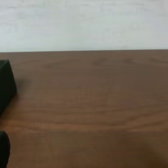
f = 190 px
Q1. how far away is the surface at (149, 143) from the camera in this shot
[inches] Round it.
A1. The surface at (149, 143) sits about 12 inches away.

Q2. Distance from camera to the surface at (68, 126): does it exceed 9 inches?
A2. yes

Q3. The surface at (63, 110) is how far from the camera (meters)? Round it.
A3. Close to 0.38 meters.

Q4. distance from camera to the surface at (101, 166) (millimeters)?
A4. The camera is 269 millimeters from the surface at (101, 166).

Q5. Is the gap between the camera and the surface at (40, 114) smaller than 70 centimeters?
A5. yes

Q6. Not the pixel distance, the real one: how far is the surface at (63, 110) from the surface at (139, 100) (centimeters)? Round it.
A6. 15 centimeters or so.

